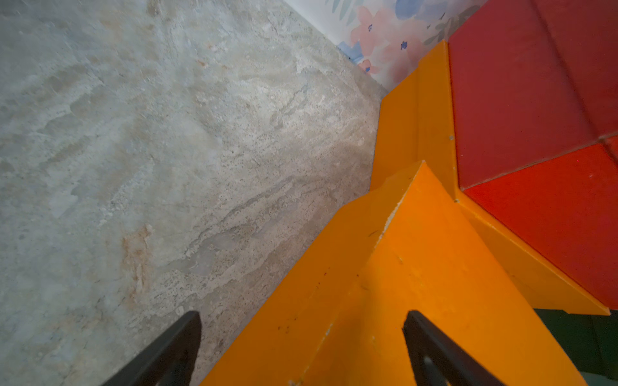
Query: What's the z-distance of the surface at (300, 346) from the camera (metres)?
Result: 0.10
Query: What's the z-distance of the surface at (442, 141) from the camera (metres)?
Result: 0.23
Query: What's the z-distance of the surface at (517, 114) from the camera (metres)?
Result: 0.17
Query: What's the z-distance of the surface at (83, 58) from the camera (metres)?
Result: 0.19
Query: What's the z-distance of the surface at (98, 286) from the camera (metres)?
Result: 0.15
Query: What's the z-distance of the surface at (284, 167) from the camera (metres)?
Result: 0.25
